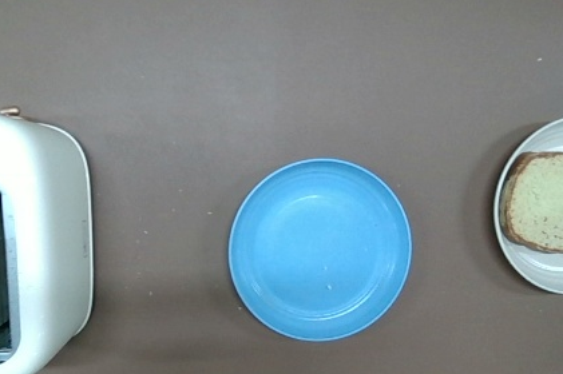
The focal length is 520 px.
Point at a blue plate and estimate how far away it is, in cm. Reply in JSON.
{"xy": [321, 243], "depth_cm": 57.4}
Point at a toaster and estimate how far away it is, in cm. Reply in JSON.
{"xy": [10, 174], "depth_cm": 39.7}
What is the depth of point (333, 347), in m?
0.60
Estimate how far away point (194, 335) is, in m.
0.59
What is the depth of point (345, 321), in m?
0.58
